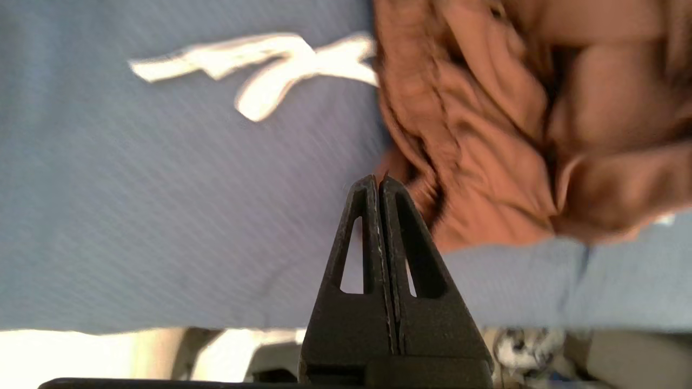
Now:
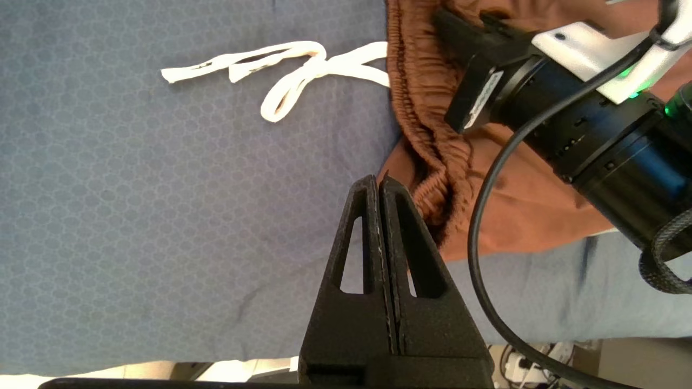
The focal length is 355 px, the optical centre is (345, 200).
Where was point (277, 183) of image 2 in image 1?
[307, 171]
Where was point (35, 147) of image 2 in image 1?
[95, 130]
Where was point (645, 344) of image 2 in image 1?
[636, 335]
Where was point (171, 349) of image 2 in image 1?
[203, 317]
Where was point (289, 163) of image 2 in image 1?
[319, 152]
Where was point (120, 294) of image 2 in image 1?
[162, 265]
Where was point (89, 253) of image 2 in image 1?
[137, 228]
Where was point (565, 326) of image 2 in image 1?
[562, 314]
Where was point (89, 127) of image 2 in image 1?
[142, 113]
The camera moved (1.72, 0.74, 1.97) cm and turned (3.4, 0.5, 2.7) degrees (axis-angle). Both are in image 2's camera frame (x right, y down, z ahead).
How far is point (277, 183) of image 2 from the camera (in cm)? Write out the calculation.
Same point in image 1: (307, 171)
Lens distortion: small
Corrected for the turn = (307, 171) rotated by (-3.4, -0.5, -2.7) degrees = (303, 194)
Disparity in x = 303 - 277 = 26 px
Pixels from centre = 303 - 345 = -42 px
Depth = (focal length · move right - pixels from centre · move ahead) / disparity = (355 · 1.72 - (-42) · 1.97) / 26 = (610.6 - (-82.74)) / 26 = 693.34 / 26 = 26.7 cm
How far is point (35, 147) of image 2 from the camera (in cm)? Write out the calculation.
Same point in image 1: (95, 130)
Lens distortion: small
Corrected for the turn = (95, 130) rotated by (-3.4, -0.5, -2.7) degrees = (90, 163)
Disparity in x = 90 - 35 = 55 px
Pixels from centre = 90 - 345 = -255 px
Depth = (focal length · move right - pixels from centre · move ahead) / disparity = (355 · 1.72 - (-255) · 1.97) / 55 = (610.6 - (-502.35)) / 55 = 1112.95 / 55 = 20.2 cm
